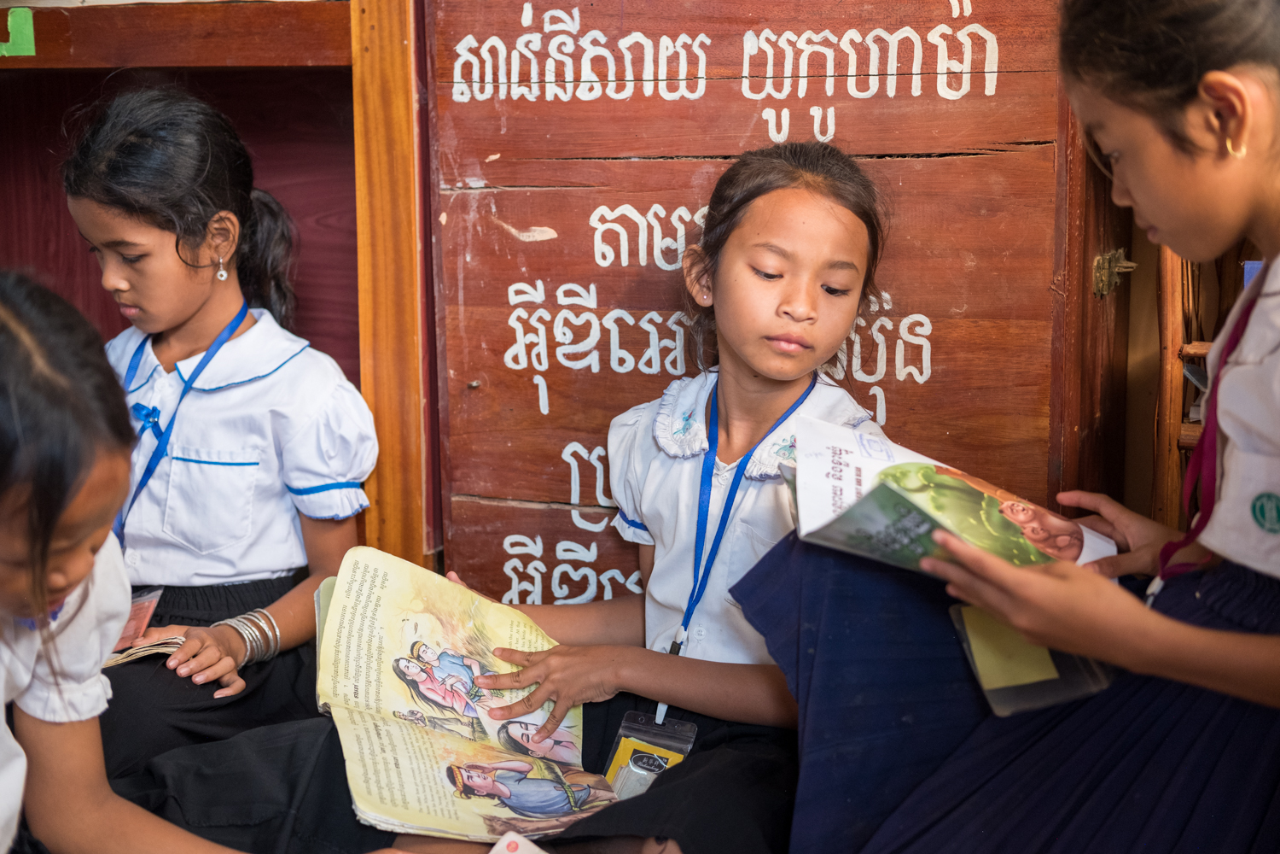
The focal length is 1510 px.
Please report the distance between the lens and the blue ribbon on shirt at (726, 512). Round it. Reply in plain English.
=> The depth is 1.2 m.
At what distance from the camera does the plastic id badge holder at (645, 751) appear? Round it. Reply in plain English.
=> Roughly 1.2 m from the viewpoint.
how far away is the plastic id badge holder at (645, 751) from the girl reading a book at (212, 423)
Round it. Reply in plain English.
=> That's roughly 0.5 m.
